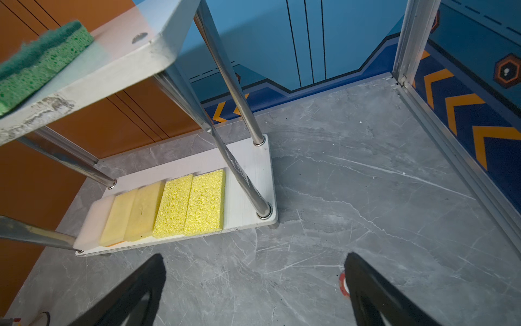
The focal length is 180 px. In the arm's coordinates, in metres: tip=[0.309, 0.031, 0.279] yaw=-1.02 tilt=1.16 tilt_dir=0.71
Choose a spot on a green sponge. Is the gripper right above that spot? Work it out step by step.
Green sponge: pixel (42, 58)
Where the gripper would land: (310, 295)
Error right in the picture ≈ -0.151 m
Error up in the picture ≈ 0.138 m
Picture right, in the arm's axes = (cos(yaw), sin(yaw)) = (cos(-1.02), sin(-1.02)) = (0.523, -0.852)
Picture up, in the arm's axes = (-sin(yaw), cos(yaw)) = (0.852, 0.523)
Move = error right × picture right + error up × picture up = -0.151 × (0.523, -0.852) + 0.138 × (0.852, 0.523) = (0.039, 0.201) m
Goal = tip + move = (0.309, 0.031) + (0.039, 0.201) = (0.348, 0.232) m
Distance to move = √(0.039² + 0.201²) = 0.205 m
Lined up (within 0.02 m)? 0.205 ≥ 0.02, so no
